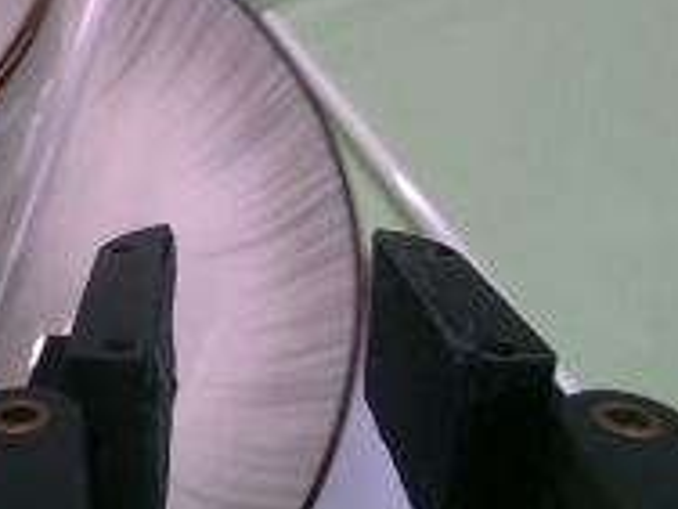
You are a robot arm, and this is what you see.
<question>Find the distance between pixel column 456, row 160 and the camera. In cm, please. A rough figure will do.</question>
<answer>20 cm, roughly.</answer>
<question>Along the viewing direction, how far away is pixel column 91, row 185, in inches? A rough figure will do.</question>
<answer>6 in or so.</answer>
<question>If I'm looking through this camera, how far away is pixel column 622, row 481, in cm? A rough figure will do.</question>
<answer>The depth is 7 cm.</answer>
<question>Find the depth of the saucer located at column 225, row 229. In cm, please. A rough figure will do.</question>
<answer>16 cm or so.</answer>
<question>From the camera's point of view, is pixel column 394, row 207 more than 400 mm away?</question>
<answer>no</answer>
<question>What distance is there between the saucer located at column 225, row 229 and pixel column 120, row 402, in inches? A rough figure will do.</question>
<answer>It's about 4 in.</answer>
